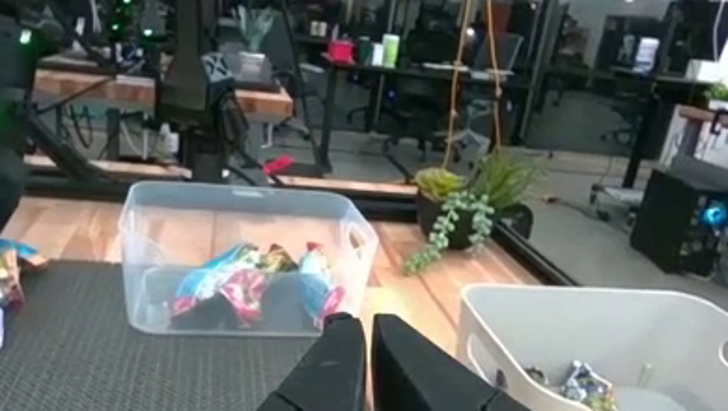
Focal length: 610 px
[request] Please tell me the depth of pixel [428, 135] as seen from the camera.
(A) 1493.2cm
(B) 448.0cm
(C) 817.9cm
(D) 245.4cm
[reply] (B) 448.0cm
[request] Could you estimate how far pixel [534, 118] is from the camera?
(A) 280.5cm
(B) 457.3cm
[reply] (B) 457.3cm
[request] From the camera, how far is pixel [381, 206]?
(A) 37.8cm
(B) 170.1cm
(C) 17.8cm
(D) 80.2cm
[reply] (D) 80.2cm
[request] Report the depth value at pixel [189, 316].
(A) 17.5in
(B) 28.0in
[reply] (A) 17.5in
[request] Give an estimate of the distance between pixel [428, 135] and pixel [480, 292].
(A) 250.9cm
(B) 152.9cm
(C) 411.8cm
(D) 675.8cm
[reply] (C) 411.8cm
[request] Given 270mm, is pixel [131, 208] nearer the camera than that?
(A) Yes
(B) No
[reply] (B) No
